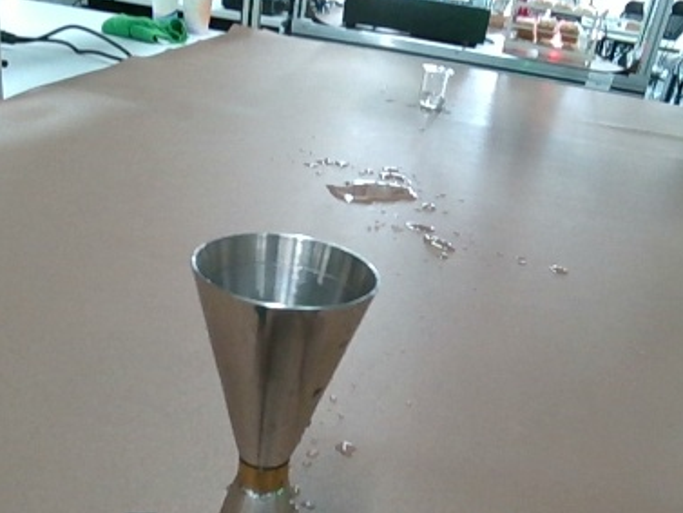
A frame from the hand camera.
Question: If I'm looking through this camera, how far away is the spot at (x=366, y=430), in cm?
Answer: 31.3

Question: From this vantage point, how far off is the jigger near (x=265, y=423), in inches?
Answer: 7.1

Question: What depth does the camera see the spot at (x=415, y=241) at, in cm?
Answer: 55.7

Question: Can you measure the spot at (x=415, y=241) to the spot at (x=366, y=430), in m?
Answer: 0.264

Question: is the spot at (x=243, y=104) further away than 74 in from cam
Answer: nope

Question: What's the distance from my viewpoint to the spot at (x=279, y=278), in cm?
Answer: 19.3

